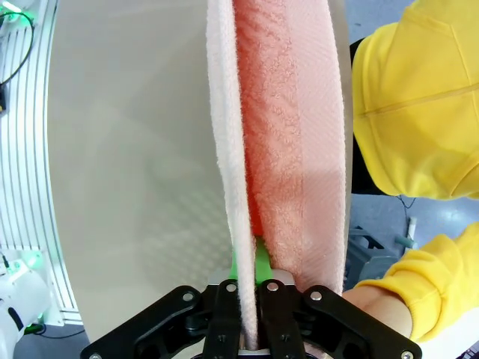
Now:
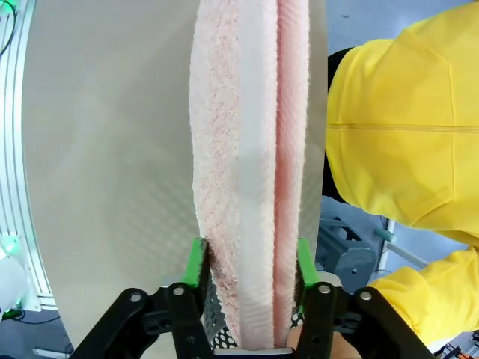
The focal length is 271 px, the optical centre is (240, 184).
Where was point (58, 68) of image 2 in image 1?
[83, 80]
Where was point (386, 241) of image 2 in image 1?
[407, 248]
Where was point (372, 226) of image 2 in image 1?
[393, 235]
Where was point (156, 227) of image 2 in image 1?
[186, 240]
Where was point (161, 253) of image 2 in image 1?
[191, 267]
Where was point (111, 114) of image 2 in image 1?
[139, 126]
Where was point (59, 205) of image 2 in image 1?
[86, 219]
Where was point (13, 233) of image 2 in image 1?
[35, 248]
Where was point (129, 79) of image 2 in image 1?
[157, 91]
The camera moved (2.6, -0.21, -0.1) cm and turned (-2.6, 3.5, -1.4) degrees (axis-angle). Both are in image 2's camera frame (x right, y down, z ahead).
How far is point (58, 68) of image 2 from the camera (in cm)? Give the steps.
Same point in image 1: (83, 80)
Lens distortion: too large to triangulate
Estimated depth ≈ 37.9 cm
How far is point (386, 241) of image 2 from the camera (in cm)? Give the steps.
Same point in image 1: (407, 248)
Lens distortion: too large to triangulate
Estimated depth ≈ 177.6 cm
